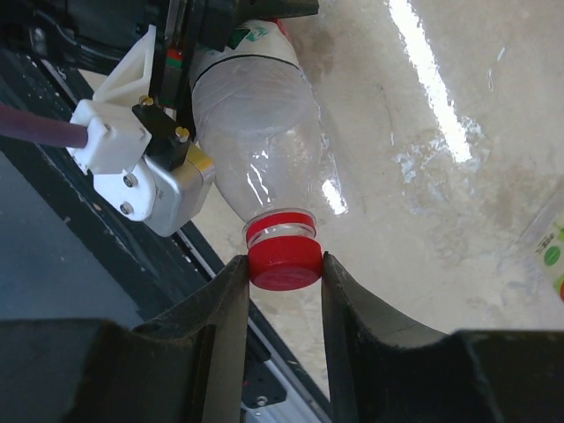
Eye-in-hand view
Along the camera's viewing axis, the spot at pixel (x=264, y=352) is 0.457 m out.
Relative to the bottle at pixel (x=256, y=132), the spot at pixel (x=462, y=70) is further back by 0.117 m.
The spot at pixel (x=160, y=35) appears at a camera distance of 0.142 m.
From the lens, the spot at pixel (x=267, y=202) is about 0.150 m away.
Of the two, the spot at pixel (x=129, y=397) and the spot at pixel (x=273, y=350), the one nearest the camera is the spot at pixel (x=129, y=397).
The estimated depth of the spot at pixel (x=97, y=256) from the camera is 0.426 m.
